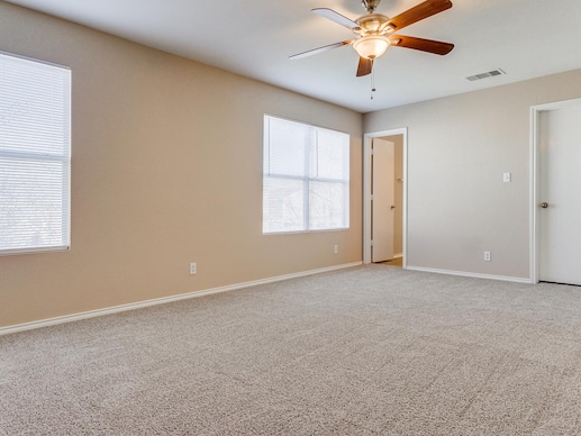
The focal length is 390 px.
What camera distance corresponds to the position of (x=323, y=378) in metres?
2.17

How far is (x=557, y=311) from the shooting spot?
357cm

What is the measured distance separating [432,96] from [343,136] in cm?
143

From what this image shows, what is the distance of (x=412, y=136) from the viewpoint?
19.4ft

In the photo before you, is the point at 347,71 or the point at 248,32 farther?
the point at 347,71

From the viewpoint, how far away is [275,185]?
16.7 ft

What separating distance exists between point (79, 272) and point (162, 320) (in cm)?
84

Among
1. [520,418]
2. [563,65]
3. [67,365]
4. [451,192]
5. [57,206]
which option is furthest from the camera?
[451,192]

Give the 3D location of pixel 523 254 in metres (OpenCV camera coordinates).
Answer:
(2.94, 0.46, 4.92)

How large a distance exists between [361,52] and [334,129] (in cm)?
298

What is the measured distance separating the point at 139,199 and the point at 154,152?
0.50 metres

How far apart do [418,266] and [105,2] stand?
16.7 ft

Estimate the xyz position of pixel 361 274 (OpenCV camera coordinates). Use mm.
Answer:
(997, 800, 5454)

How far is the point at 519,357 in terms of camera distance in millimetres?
2463

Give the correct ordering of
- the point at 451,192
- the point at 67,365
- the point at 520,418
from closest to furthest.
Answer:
1. the point at 520,418
2. the point at 67,365
3. the point at 451,192

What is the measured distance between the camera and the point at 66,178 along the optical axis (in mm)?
3224

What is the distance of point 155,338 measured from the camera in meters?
2.82

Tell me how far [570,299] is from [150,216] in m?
4.36

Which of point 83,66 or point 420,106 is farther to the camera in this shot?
point 420,106

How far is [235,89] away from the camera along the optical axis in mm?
4553

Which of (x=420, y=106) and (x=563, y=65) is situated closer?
(x=563, y=65)

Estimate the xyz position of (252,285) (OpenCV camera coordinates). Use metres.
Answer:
(-0.47, 0.83, 4.70)

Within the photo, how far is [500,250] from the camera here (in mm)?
5087
